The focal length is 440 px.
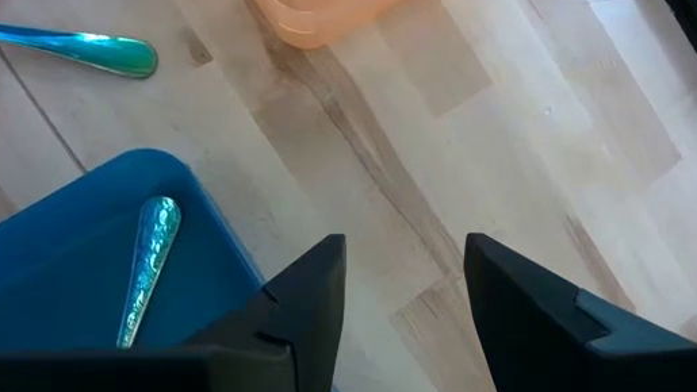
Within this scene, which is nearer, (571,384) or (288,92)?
(571,384)

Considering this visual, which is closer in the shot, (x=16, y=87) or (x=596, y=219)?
(x=16, y=87)

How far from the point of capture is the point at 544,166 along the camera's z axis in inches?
10.51

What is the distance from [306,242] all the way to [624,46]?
0.24 m

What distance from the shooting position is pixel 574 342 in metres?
0.06

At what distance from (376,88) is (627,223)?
18.2cm

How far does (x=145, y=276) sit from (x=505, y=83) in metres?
0.23

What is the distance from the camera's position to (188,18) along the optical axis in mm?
243

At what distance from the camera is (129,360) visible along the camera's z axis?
36mm

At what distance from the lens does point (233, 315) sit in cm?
6.7

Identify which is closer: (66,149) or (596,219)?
(66,149)

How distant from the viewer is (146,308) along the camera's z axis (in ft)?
0.77

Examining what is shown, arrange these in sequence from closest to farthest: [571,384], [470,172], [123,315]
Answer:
[571,384], [123,315], [470,172]

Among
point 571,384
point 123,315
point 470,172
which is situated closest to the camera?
point 571,384

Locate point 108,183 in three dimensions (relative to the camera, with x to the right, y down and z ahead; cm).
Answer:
(-9.5, -0.5, 18.1)

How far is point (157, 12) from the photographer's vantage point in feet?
0.79

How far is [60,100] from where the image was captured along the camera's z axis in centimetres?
23.3

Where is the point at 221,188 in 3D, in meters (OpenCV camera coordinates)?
(-0.068, -0.004, 0.242)

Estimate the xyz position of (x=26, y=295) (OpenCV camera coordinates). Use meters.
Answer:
(-0.158, 0.049, 0.226)

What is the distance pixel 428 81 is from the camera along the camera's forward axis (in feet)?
0.85

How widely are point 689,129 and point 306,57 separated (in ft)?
0.84

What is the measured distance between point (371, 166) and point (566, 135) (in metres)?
0.13

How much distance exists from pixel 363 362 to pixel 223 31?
199 mm
